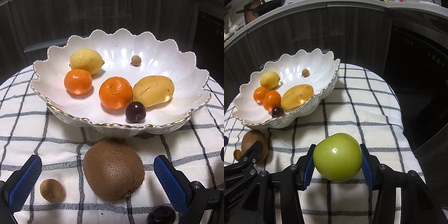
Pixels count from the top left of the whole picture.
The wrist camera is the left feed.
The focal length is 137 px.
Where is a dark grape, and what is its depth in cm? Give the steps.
Position in the image: (135, 112)
Edges: (135, 101), (135, 123)
Size in the image = 123 − 101 = 22 px
Actual size ≈ 2.8 cm
Distance from the camera = focal length × actual size / size in the image = 137 × 2.8 / 22 = 17.4 cm
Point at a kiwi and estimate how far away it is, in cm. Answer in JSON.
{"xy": [114, 170], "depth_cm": 10.7}
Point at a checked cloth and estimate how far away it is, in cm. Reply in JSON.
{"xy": [14, 130], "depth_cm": 19.7}
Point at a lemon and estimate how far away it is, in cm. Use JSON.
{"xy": [85, 61], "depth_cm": 22.4}
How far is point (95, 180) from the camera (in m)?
0.11
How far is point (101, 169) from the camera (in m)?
0.11
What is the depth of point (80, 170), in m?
0.15
